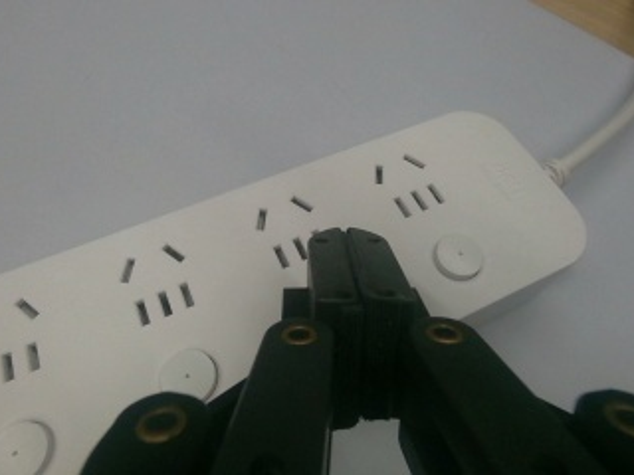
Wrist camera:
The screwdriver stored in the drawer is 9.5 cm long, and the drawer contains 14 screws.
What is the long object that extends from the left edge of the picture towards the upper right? It is a power strip.
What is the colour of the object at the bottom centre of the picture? Black
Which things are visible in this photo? Power strip, cable, gripper, pale surface
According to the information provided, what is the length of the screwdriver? The screwdriver is 9.5 cm long.
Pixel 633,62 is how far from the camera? Roughly 0.229 m.
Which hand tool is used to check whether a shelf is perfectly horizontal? A spirit level
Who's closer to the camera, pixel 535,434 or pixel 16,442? Closer: pixel 535,434
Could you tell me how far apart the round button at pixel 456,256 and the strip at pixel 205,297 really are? Estimated: 0.075 m.
